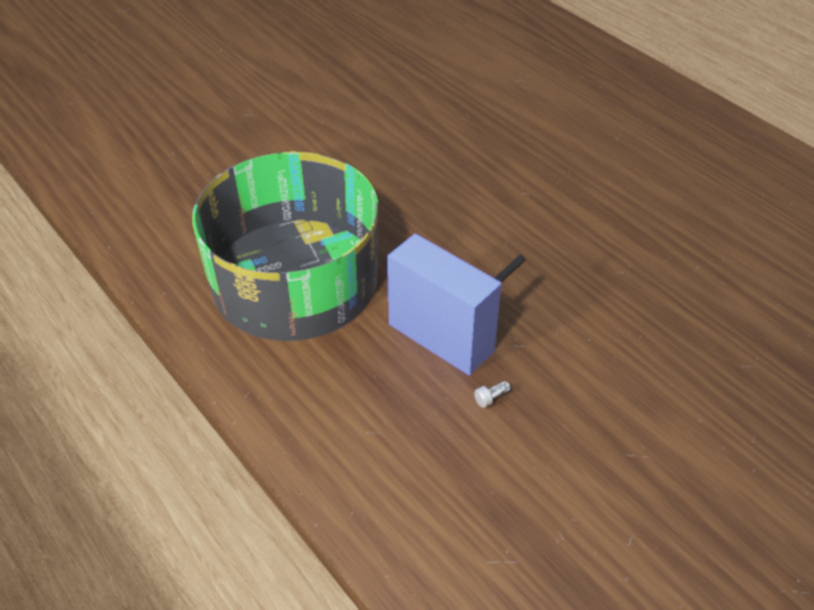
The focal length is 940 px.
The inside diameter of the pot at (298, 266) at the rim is 18.5 centimeters.
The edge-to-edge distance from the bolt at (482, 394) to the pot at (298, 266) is 16.1 centimeters.
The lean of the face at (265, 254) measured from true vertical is 90°.
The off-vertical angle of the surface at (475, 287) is 90°.
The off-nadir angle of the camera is 43°.
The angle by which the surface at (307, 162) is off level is 89°.
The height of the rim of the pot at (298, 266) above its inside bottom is 9.6 centimeters.
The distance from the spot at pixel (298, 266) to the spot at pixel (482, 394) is 27.1 centimeters.
